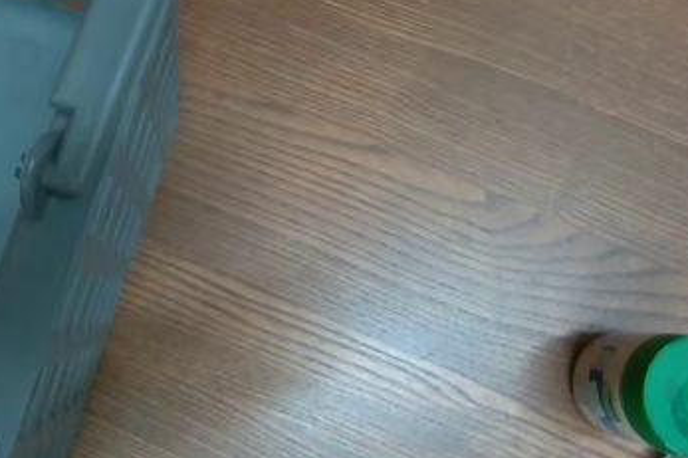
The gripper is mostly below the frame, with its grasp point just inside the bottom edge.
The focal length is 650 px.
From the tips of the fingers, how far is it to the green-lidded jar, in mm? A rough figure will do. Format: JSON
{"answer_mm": 253}
